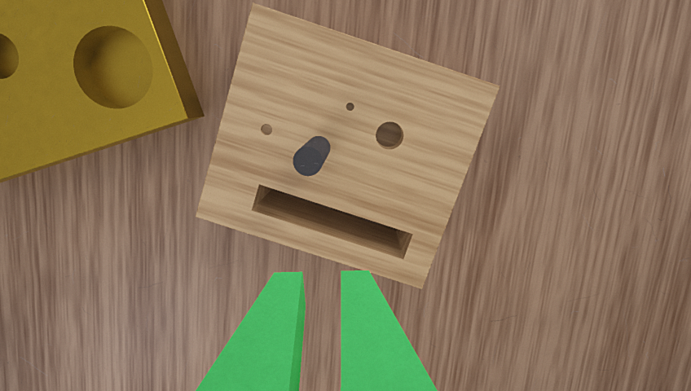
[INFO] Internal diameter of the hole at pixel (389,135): 0.7 inches
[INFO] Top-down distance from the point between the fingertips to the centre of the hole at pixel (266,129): 2.1 inches
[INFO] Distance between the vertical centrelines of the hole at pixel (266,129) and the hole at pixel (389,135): 2.9 inches
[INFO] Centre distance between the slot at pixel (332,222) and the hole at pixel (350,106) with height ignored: 2.9 inches
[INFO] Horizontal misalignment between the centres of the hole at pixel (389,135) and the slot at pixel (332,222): 2.6 inches
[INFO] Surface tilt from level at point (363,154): 0 degrees
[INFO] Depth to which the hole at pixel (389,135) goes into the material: 0.6 inches
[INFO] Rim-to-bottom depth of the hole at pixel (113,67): 0.8 inches
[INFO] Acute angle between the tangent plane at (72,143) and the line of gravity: 90 degrees
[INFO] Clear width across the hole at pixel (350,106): 0.2 inches
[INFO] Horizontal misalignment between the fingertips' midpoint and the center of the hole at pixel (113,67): 6.6 inches
